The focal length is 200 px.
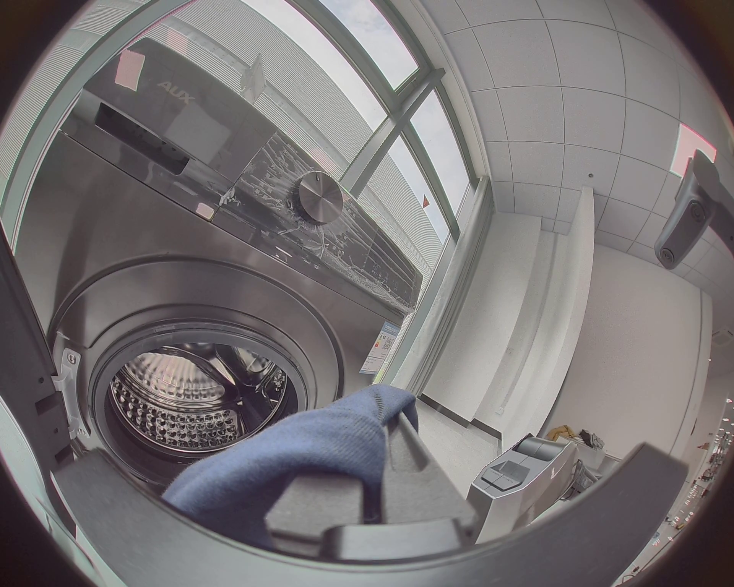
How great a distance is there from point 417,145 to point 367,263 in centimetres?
148.6

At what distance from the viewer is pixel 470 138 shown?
1.592 metres

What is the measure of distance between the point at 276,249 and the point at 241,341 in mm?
110

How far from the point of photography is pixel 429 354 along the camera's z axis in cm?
194.6

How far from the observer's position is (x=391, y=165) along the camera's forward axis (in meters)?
1.212

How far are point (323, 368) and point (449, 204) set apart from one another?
200.7cm

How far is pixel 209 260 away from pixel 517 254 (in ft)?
9.425

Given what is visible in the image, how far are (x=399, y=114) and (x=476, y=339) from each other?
2298 millimetres

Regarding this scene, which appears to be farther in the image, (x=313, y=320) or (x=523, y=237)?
(x=523, y=237)

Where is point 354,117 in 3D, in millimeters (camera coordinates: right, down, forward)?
(-76, -1090, 984)

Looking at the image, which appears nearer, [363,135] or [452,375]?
[363,135]

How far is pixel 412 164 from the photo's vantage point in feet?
4.418

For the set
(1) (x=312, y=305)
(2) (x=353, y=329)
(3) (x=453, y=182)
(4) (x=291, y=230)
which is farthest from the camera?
(3) (x=453, y=182)

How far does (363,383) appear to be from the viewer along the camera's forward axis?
37.4cm

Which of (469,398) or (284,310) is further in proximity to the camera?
(469,398)

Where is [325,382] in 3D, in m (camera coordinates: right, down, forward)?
(-0.069, 0.149, 0.311)

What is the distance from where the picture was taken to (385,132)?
3.376 feet

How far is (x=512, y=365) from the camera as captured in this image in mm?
1950

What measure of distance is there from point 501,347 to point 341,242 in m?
2.397

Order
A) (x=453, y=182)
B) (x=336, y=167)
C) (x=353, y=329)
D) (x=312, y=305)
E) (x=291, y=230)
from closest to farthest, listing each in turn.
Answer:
1. (x=291, y=230)
2. (x=312, y=305)
3. (x=353, y=329)
4. (x=336, y=167)
5. (x=453, y=182)

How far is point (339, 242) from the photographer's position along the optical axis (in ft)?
0.792

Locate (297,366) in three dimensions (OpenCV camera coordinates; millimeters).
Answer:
(-98, 103, 261)

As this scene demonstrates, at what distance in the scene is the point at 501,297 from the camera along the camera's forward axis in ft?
6.872
